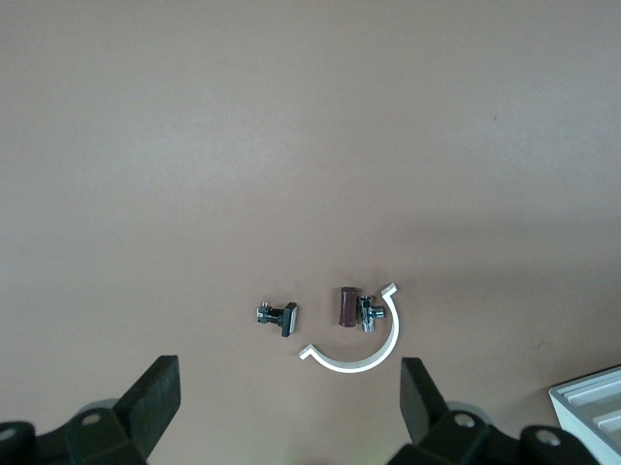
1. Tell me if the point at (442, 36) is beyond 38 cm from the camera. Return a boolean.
True
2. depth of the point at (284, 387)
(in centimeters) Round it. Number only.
66
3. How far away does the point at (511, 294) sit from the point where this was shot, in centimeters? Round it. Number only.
62
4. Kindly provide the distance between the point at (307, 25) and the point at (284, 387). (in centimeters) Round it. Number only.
60
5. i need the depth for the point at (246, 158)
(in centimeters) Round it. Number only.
61
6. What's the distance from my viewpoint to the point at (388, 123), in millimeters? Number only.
589
